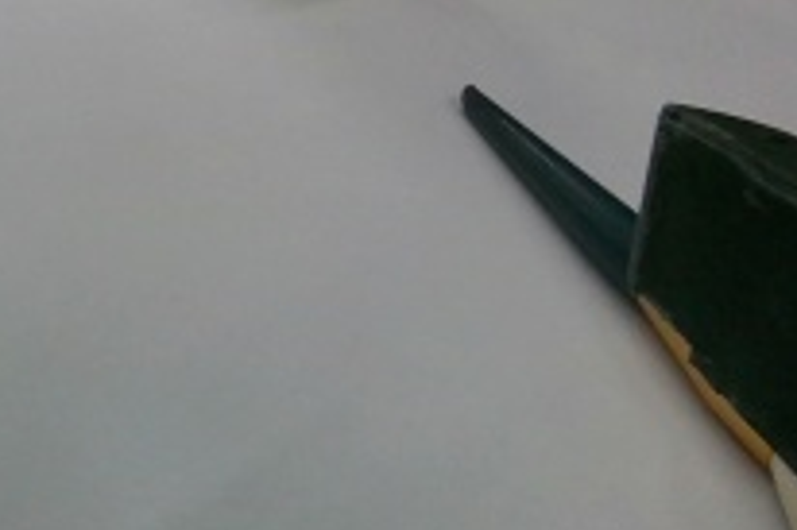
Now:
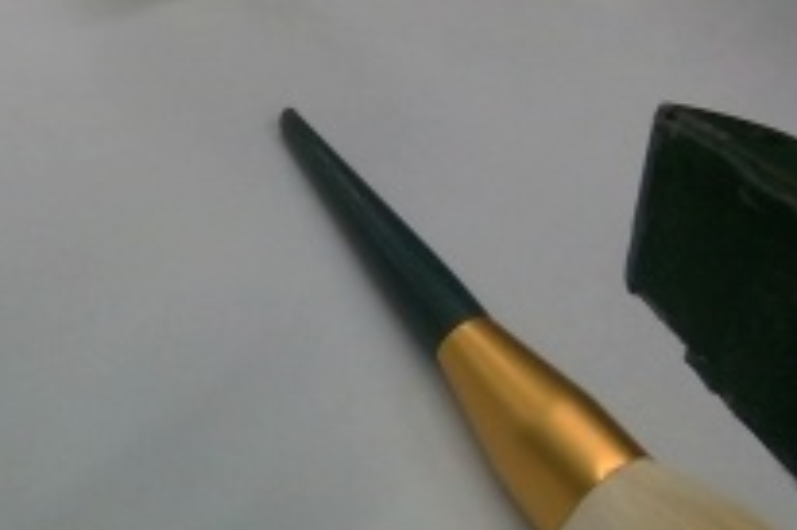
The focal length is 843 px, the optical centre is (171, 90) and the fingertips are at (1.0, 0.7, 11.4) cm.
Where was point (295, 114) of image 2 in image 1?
[476, 90]
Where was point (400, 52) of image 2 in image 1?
[569, 49]
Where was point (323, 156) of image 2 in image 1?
[509, 129]
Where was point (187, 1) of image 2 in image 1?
out of view
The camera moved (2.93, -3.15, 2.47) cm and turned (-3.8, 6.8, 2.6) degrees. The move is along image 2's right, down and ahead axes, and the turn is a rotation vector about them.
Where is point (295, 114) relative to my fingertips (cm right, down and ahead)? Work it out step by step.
In image 1: (476, 90)
Lens distortion: small
Without the rotation = (476, 90) rotated by (3.8, -6.8, -2.6) degrees = (366, 24)
Shift in y = 24 − 114 = -90 px
Pixels from centre = 24 − 90 = -66 px
Depth = (focal length × move down − pixels from centre × move ahead) / shift = (843 × (-3.15) − (-66) × 2.47) / (-90) = (-2655.45 − (-163.02)) / (-90) = -2492.43 / (-90) = 27.7 cm
Right of the camera = (x − centre x) × depth / focal length = (295 − 171) × 27.7 / 843 = 4.1 cm
Down from the camera = (y − centre y) × depth / focal length = (114 − 90) × 27.7 / 843 = 0.8 cm
Offset = (right, down, depth) − fingertips = (4.1, 0.8, 27.7) − (1.0, 0.7, 11.4) = (3.1, 0.1, 16.3) cm
Would closing now pinch that exact spot? no
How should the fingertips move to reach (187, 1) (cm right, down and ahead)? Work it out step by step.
In image 1: out of view, so can't triangulate
Estimated depth ≈ 34.0 cm
Right of the camera = (x − centre x) × depth / focal length = (187 − 171) × 34.0 / 843 = 0.6 cm
Down from the camera = (y − centre y) × depth / focal length = (1 − 90) × 34.0 / 843 = -3.6 cm
Offset = (right, down, depth) − fingertips = (0.6, -3.6, 34.0) − (1.0, 0.7, 11.4) = (-0.4, -4.3, 22.6) cm
Would closing now pinch that exact spot? no
